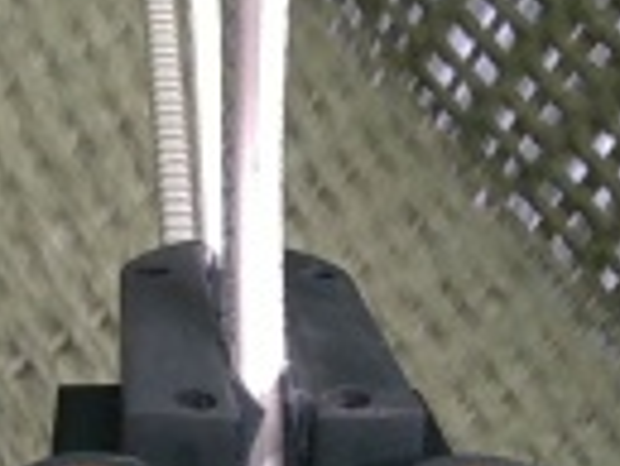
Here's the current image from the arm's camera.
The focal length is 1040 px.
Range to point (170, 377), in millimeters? 90mm.
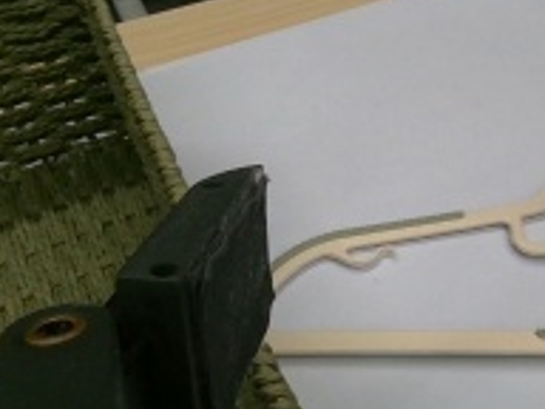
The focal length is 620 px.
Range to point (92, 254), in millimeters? 326mm.
